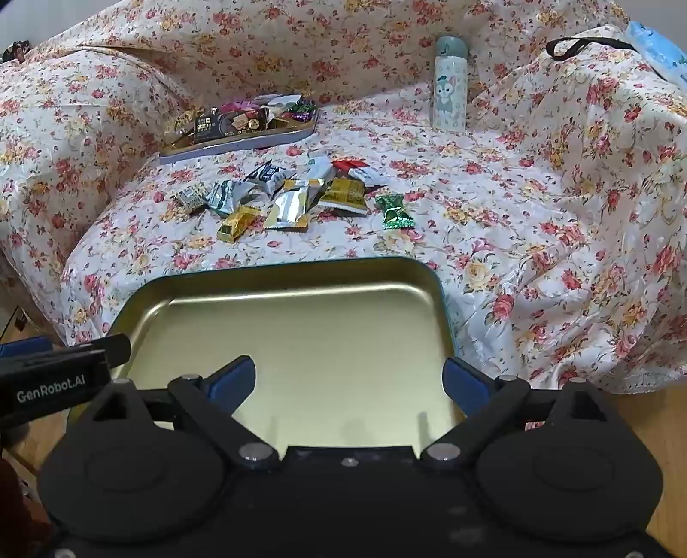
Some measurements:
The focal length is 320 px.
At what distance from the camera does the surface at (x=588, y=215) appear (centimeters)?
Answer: I'd estimate 30.8 centimeters.
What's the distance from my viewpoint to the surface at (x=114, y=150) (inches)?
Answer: About 17.6 inches from the camera.
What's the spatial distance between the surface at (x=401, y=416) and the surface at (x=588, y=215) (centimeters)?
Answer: About 32.2 centimeters.
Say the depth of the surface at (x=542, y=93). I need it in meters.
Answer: About 0.390 meters.
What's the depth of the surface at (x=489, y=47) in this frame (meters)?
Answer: The depth is 0.443 meters.
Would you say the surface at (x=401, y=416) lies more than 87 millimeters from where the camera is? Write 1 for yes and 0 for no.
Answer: 1
